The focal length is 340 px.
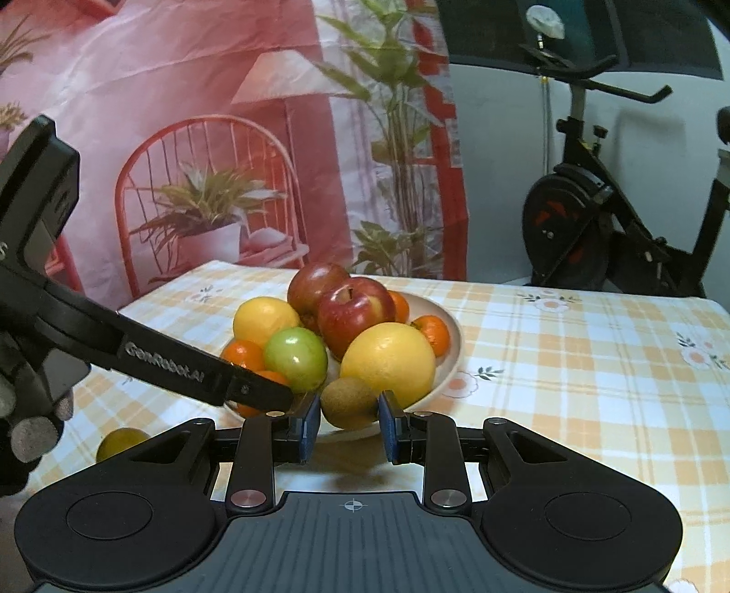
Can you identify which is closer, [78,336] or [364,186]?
[78,336]

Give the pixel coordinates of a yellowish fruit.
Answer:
[121,443]

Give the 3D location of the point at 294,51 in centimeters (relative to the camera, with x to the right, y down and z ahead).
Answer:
(-12.3, -59.8, 57.8)

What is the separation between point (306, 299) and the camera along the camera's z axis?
29.0cm

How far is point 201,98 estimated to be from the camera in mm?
545

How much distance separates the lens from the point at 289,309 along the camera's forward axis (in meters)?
0.274

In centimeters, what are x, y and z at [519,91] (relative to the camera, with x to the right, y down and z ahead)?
(74.2, -99.3, 110.1)

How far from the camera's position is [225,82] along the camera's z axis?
0.551m

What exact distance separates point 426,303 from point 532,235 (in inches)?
47.00

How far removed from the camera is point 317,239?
2.610 ft

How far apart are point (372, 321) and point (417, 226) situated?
0.719 meters

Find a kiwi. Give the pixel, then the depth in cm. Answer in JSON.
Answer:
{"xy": [349, 404], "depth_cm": 13.6}

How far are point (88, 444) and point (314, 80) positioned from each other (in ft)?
2.564

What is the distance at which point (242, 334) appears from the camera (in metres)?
0.269

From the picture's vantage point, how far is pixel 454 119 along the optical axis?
2.657 feet

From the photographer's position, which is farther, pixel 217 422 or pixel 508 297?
pixel 508 297

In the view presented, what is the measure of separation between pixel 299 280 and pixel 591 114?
1.420 metres

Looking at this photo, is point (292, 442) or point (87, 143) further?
point (87, 143)

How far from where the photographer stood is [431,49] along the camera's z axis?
2.280 feet
